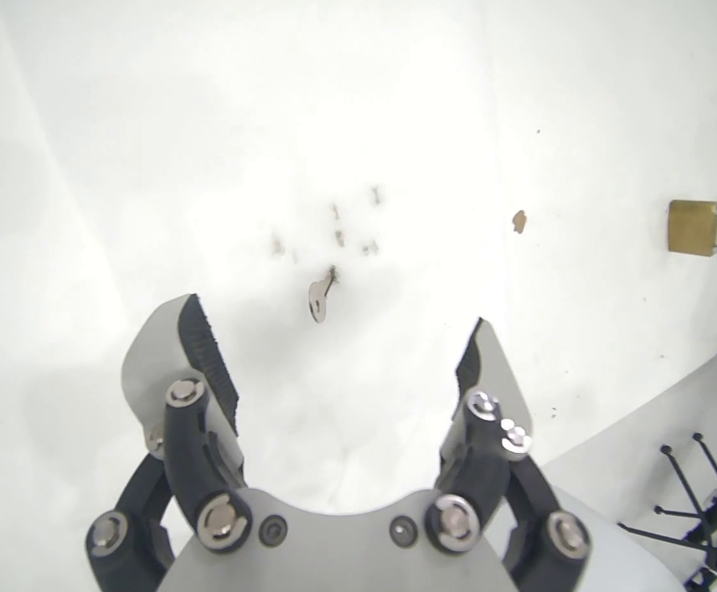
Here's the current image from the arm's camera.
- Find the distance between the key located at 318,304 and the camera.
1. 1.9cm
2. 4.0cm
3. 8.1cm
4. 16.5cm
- 4
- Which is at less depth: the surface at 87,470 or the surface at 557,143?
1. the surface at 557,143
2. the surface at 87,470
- 2
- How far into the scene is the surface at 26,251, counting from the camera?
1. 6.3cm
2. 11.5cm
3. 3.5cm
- 2
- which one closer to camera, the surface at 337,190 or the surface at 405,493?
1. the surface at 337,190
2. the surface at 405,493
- 1
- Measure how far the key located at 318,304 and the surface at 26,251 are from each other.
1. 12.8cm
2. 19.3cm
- 1
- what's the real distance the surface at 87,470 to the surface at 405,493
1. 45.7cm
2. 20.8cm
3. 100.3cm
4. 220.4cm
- 2
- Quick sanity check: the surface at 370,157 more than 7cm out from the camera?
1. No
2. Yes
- 2
